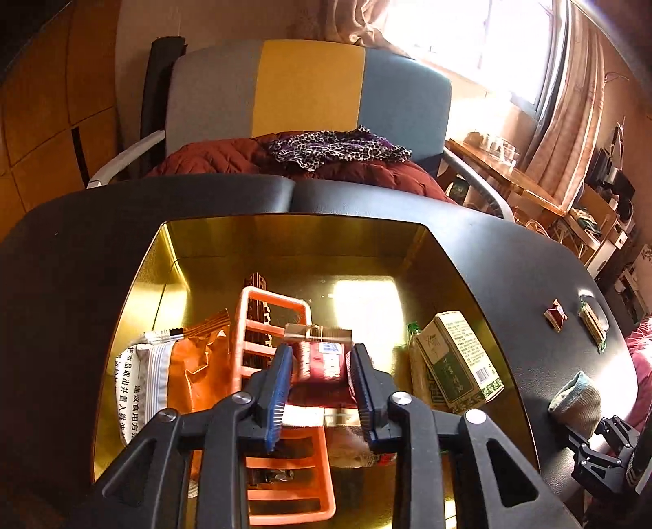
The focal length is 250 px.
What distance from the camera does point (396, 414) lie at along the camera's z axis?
0.073 m

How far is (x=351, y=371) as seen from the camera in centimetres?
10.8

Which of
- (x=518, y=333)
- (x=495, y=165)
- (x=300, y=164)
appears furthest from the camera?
(x=495, y=165)

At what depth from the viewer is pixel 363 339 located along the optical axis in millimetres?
211

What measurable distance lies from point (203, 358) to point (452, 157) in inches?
40.63

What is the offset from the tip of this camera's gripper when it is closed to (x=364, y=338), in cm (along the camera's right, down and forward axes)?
(3.8, 1.2, 8.1)

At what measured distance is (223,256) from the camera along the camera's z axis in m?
0.247

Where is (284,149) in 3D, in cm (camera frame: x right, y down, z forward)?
(-10.7, -39.3, 64.7)

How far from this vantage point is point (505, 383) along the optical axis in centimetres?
14.1

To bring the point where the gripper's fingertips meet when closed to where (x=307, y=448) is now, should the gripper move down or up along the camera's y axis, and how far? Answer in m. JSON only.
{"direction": "down", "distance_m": 0.051}

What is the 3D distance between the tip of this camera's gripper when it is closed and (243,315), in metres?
0.049

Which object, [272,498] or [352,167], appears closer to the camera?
[272,498]

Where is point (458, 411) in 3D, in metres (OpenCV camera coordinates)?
(0.093, 0.086, 0.136)

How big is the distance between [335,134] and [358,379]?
760 mm

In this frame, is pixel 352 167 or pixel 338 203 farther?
pixel 352 167

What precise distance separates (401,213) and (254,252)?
0.815 ft

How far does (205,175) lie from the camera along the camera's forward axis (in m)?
0.406

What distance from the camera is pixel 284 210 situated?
34.7 centimetres

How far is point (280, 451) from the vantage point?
0.108 m

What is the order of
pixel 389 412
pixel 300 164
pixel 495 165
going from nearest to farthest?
pixel 389 412
pixel 300 164
pixel 495 165

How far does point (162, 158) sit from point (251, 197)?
82.7 centimetres

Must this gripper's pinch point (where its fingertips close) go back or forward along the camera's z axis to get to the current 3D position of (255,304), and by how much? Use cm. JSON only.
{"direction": "forward", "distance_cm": 3.3}

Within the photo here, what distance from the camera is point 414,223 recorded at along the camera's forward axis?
0.251m

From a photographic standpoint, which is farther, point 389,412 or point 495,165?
point 495,165

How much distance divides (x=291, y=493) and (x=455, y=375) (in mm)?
123

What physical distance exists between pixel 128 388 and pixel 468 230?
1.610ft

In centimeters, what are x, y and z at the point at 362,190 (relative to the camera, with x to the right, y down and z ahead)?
(7.2, -16.5, 41.3)
